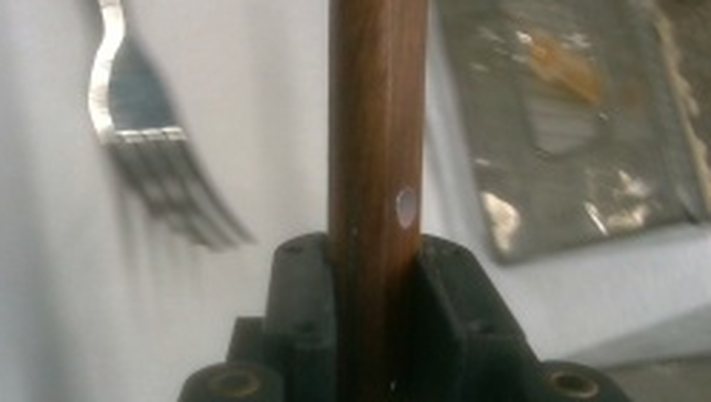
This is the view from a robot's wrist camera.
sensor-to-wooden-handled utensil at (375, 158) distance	88 millimetres
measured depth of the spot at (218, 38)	194 millimetres
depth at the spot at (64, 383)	135 millimetres
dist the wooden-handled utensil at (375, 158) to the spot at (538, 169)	163 millimetres
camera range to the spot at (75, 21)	163 millimetres
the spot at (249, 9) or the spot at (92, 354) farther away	The spot at (249, 9)
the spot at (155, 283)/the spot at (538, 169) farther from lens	The spot at (538, 169)
